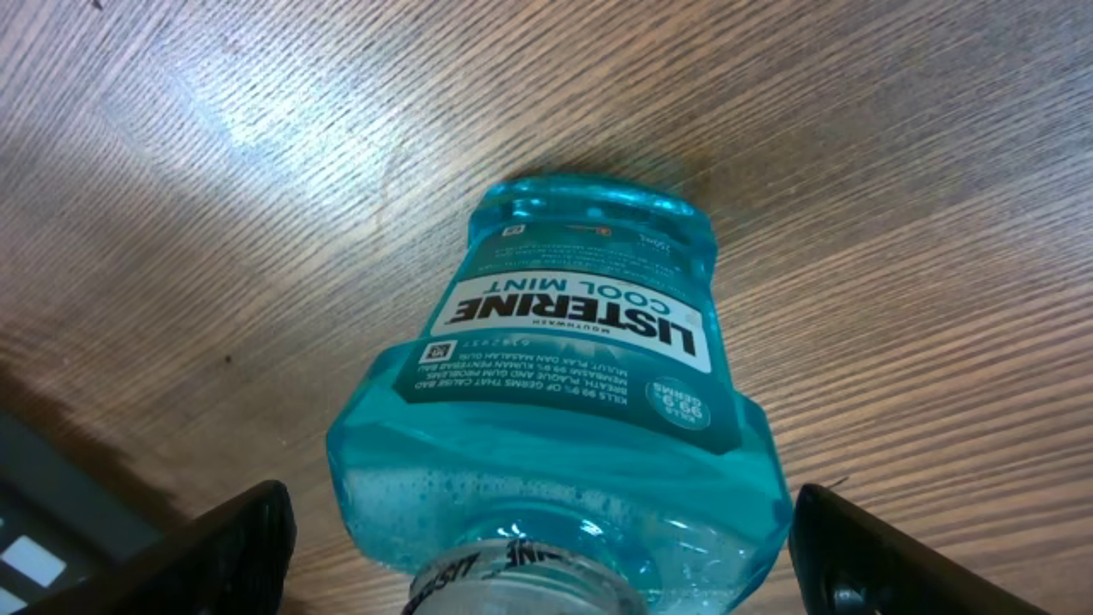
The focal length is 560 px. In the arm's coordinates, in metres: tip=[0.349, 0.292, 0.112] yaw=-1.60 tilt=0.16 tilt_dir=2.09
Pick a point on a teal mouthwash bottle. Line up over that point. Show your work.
Teal mouthwash bottle: pixel (555, 470)
Where the gripper would land: (589, 239)
Gap right in the image: about 0.003 m
Gap up in the image: about 0.020 m (measured in the arm's xy plane; from this camera angle, the point appears below the landing spot)
Image right, in the arm's axes = (cos(yaw), sin(yaw)) = (cos(-1.60), sin(-1.60)) = (-0.029, -1.000)
Image up, in the arm's axes = (-sin(yaw), cos(yaw)) = (1.000, -0.029)
Move = gap right * image right + gap up * image up = 0.003 * (-0.029, -1.000) + 0.020 * (1.000, -0.029) = (0.020, -0.004) m
Goal = tip + move = (0.349, 0.292) + (0.020, -0.004) = (0.369, 0.288) m
Length of the move = sqrt(0.020^2 + (-0.004)^2) = 0.02040 m
Lined up before moving (within 0.02 m)? 0.02040 >= 0.02, so no
